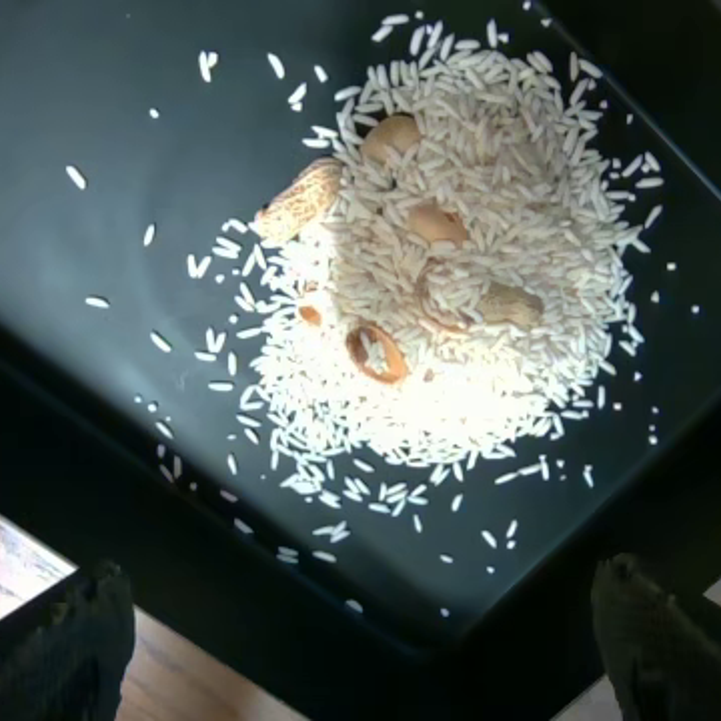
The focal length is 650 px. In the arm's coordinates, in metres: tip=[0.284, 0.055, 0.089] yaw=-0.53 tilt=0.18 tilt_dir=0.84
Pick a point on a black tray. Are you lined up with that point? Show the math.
Black tray: at (31, 439)
Spot straight below the gripper: (344, 390)
Gap right in the picture ~ -0.085 m
Gap up in the picture ~ -0.011 m
Picture right, in the arm's axes = (cos(yaw), sin(yaw)) = (cos(-0.53), sin(-0.53)) = (0.863, -0.506)
Picture up, in the arm's axes = (-sin(yaw), cos(yaw)) = (0.506, 0.863)
Move = gap right * picture right + gap up * picture up = -0.085 * (0.863, -0.506) + (-0.011) * (0.506, 0.863) = (-0.079, 0.034) m
Target = tip + move = (0.284, 0.055) + (-0.079, 0.034) = (0.205, 0.089) m
Distance to move = sqrt((-0.079)**2 + 0.034**2) = 0.086 m
Lined up (within 0.02 m)? 0.086 >= 0.02, so no
